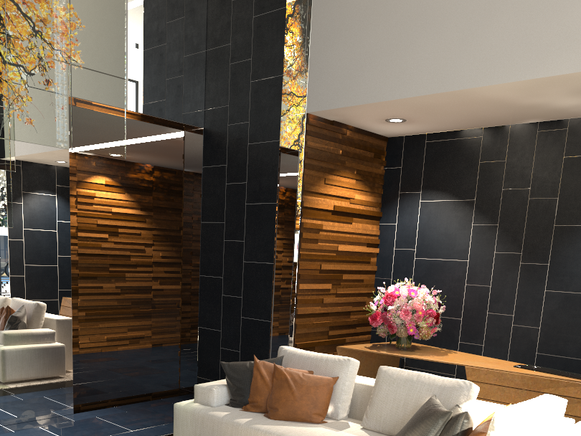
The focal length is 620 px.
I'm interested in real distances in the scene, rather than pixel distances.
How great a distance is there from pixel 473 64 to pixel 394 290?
6.19ft

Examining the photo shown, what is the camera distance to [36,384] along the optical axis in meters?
5.24

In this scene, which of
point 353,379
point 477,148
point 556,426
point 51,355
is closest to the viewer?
point 556,426

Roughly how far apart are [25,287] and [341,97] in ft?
10.2

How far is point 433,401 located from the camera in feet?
12.0

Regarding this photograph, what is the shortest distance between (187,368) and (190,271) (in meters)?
1.08

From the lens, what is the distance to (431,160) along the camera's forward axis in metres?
6.50

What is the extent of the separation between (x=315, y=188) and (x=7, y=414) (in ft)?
11.2

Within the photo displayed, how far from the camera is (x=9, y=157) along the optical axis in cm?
428

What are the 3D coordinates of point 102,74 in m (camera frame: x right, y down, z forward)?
(-1.37, -1.00, 4.85)

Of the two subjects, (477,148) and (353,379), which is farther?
(477,148)

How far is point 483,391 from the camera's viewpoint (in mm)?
4986

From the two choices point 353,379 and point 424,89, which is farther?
point 424,89

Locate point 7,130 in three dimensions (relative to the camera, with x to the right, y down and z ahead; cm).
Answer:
(-186, -56, 428)

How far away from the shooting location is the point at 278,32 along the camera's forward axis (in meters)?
6.19

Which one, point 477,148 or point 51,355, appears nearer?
point 51,355

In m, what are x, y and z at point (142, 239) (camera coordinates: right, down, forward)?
(-2.27, 0.33, 9.65)

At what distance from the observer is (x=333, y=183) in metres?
6.19

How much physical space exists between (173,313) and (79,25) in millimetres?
6059

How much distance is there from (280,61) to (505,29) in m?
2.09

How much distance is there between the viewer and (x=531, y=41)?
15.3ft

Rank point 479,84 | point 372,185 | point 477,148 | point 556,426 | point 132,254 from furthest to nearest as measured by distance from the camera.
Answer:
1. point 132,254
2. point 372,185
3. point 477,148
4. point 479,84
5. point 556,426

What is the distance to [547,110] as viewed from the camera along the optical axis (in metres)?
5.47
